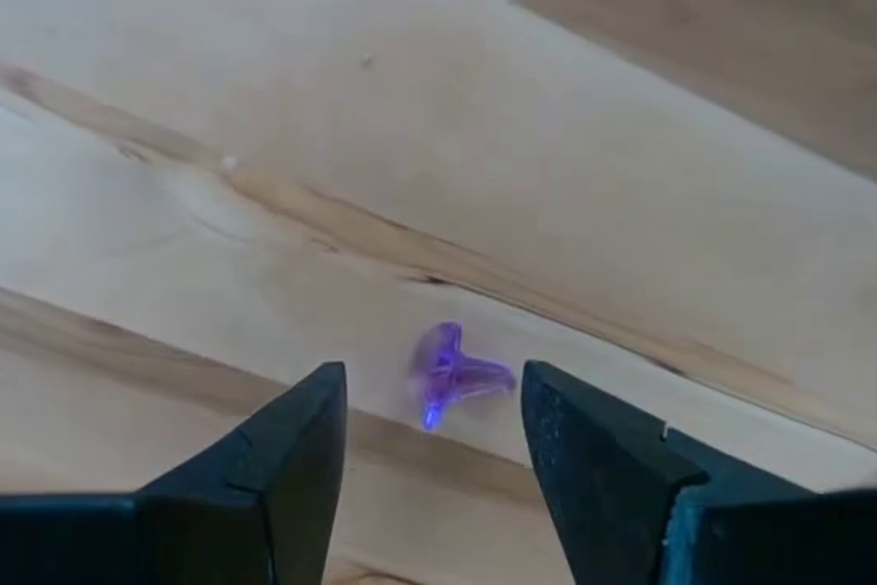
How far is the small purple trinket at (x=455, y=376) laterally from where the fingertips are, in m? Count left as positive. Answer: -0.004
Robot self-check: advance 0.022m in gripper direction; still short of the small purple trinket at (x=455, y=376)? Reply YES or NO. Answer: NO
